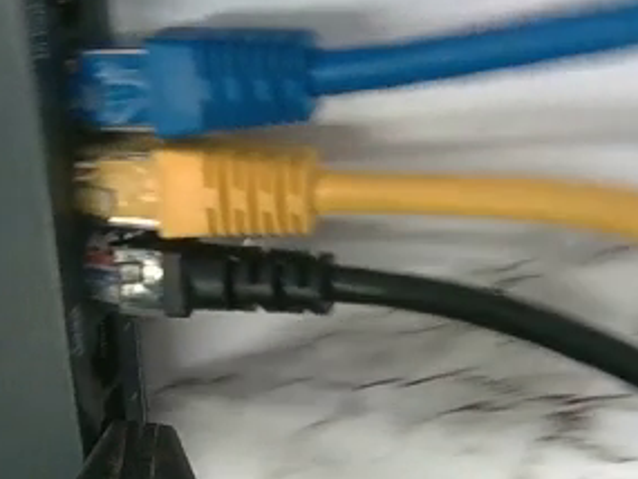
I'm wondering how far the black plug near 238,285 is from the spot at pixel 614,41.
approx. 5.7 centimeters

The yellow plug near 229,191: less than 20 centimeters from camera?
yes

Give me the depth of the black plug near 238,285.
approx. 12.9 centimeters

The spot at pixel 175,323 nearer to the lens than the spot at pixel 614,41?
no

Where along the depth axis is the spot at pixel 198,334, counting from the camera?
approx. 15.2 centimeters

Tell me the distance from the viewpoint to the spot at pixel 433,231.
approx. 13.6 centimeters

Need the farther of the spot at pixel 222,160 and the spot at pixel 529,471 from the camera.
the spot at pixel 529,471

